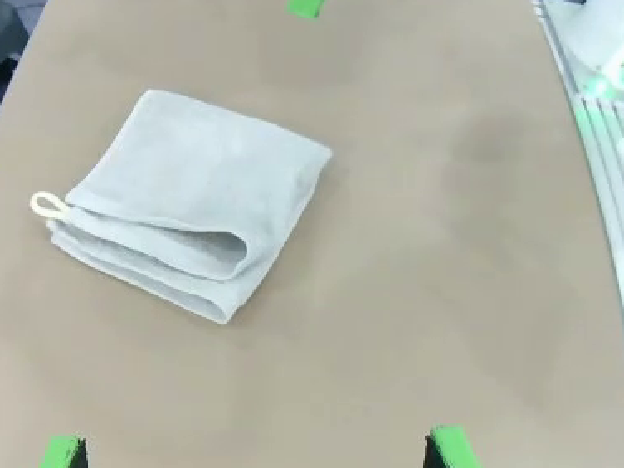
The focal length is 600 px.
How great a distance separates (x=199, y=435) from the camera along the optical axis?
1.318 ft

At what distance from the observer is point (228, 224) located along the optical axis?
0.486 metres

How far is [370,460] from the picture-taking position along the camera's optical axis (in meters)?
0.408

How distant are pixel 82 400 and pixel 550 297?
0.392 meters

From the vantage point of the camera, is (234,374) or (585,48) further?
(585,48)

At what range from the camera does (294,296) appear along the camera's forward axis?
46.7cm

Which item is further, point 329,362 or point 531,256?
point 531,256

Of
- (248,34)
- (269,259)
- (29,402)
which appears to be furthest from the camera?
(248,34)

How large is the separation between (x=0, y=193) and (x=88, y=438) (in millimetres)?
238

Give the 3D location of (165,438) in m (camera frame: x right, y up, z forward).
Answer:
(-0.102, -0.144, 0.397)

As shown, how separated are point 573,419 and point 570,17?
741 mm

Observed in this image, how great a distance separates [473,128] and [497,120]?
0.034m

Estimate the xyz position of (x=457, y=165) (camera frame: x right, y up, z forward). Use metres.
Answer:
(0.137, 0.066, 0.556)

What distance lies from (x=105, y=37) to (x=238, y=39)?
0.143 meters

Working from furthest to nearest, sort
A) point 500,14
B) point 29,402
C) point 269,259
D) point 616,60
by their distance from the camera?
point 616,60 > point 500,14 > point 269,259 > point 29,402

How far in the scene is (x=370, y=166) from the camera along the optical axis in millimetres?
541

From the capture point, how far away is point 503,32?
67.8cm

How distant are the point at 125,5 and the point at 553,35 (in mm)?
669

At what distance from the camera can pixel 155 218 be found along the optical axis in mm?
486

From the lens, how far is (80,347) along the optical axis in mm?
423

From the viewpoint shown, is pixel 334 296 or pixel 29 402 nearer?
pixel 29 402

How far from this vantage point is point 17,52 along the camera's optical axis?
1.309 m

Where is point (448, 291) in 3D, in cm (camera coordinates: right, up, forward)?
(11.3, -4.6, 48.7)
